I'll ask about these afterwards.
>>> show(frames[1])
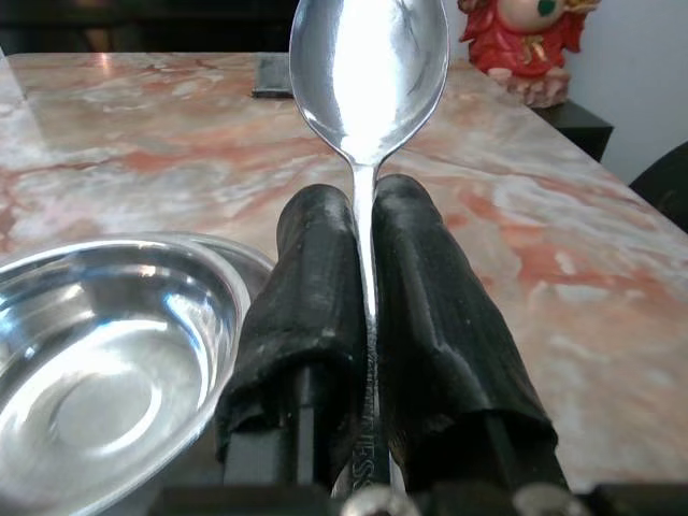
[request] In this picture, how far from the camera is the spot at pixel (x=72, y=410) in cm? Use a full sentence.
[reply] The z-distance from the camera to the spot at pixel (x=72, y=410) is 20.2 cm.
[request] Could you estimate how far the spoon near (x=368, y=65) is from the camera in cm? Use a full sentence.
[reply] The spoon near (x=368, y=65) has a depth from the camera of 11.2 cm.
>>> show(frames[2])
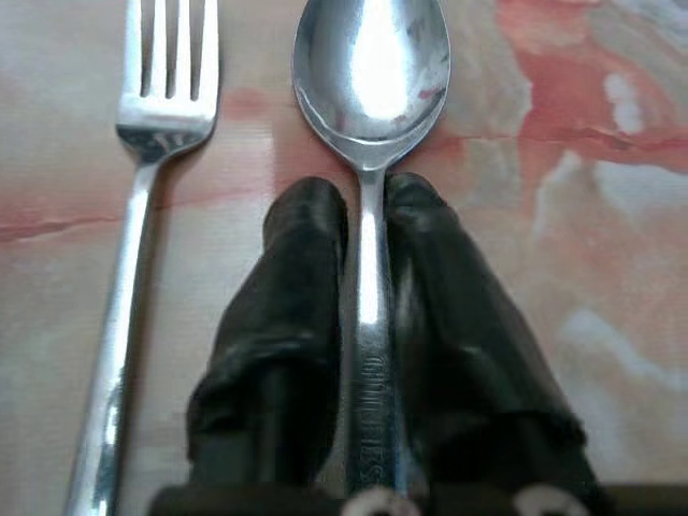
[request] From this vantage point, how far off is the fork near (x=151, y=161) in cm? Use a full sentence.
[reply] The distance from the camera to the fork near (x=151, y=161) is 10.2 cm.
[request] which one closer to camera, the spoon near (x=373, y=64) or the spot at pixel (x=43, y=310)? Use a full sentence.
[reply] In the depth comparison of the spoon near (x=373, y=64) and the spot at pixel (x=43, y=310), the closer one is the spot at pixel (x=43, y=310).
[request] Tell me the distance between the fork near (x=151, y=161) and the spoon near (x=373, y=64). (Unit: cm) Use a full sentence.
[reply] The fork near (x=151, y=161) and the spoon near (x=373, y=64) are 6.6 cm apart.
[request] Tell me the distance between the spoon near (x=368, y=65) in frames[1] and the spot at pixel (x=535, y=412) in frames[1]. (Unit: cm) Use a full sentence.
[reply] Measured point to point, the spoon near (x=368, y=65) in frames[1] and the spot at pixel (x=535, y=412) in frames[1] are 8.9 cm apart.
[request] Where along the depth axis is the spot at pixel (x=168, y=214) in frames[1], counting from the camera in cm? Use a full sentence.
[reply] Seen from the camera, the spot at pixel (x=168, y=214) in frames[1] lies at a depth of 35.0 cm.
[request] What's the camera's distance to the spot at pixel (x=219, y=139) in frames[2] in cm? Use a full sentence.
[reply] The distance from the camera to the spot at pixel (x=219, y=139) in frames[2] is 11.0 cm.
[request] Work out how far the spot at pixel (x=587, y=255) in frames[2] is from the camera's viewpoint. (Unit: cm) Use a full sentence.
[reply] The distance from the camera to the spot at pixel (x=587, y=255) in frames[2] comes out to 11.1 cm.
